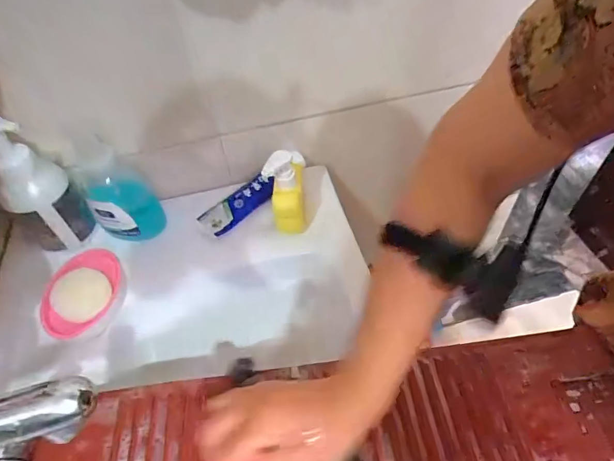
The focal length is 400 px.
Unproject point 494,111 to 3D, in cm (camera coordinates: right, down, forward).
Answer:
(14.2, -9.0, 30.4)

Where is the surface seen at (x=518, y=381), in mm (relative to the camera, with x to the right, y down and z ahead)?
(206, 148, 391)

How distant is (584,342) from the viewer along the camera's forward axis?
40.6 centimetres

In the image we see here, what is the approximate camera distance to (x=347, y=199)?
2.426 feet

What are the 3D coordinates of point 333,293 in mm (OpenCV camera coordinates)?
(36, 85, 542)

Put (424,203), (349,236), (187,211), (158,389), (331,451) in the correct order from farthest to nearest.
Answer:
(187,211) → (349,236) → (158,389) → (424,203) → (331,451)

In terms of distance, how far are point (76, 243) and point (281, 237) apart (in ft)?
0.921

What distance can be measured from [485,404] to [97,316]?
1.444 feet

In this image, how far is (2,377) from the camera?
1.452 ft

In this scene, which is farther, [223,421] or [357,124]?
[357,124]

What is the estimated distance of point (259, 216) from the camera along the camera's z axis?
1.913 feet

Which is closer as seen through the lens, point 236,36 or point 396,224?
point 396,224

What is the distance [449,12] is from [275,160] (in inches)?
18.57

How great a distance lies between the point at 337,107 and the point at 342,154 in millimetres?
96

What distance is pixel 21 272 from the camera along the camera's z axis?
1.832 feet

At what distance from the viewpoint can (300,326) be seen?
0.556 m

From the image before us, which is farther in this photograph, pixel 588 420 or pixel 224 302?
pixel 224 302

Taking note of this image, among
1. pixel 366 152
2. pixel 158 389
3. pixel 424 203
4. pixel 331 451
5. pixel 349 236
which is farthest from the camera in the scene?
pixel 366 152

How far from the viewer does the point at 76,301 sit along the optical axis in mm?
480

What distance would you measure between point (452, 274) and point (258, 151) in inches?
15.39

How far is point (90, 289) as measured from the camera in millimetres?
494

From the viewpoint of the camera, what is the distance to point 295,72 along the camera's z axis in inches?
20.60

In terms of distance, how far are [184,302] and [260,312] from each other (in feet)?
0.337
